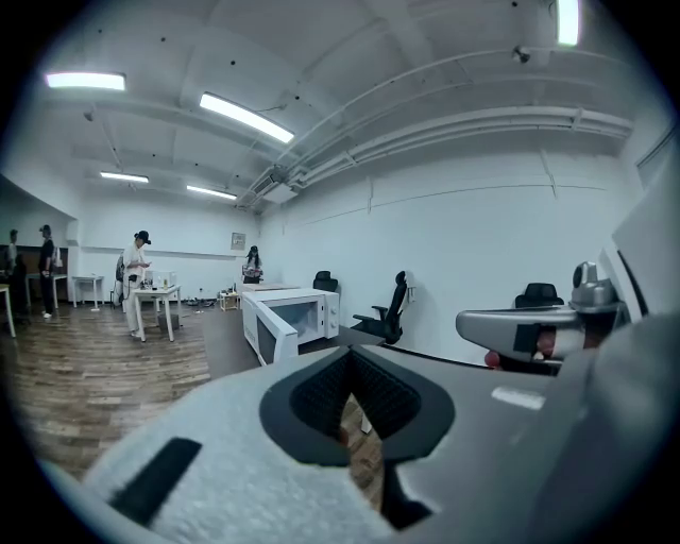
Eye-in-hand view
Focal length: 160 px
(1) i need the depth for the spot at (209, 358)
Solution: 0.51 m
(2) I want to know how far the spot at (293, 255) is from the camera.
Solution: 3.69 m
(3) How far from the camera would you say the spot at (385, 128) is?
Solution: 2.00 m
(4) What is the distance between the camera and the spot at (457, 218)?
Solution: 1.63 m
